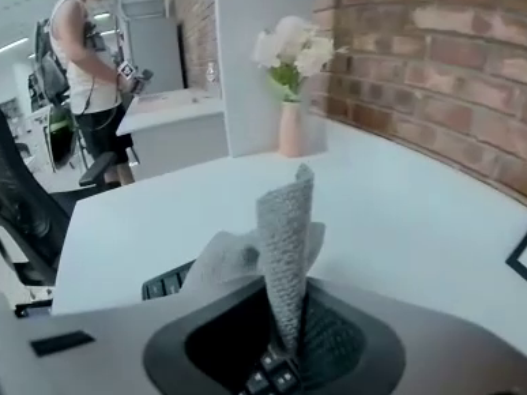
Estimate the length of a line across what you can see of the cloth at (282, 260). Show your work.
Real size ≈ 1.9 cm
Edges: (260, 260), (306, 262)
Apparent size = √((306 - 260)² + (262 - 260)²) = 46 px
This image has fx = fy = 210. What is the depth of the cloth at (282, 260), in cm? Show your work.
Distance from the camera = focal length × real size / apparent size = 210 × 1.9 / 46 = 8.7 cm
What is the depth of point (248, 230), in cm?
28.7
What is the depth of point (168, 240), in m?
0.265
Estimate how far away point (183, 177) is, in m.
0.408
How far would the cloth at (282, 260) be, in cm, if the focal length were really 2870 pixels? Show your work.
Distance from the camera = focal length × real size / apparent size = 2870 × 1.9 / 46 = 118.5 cm
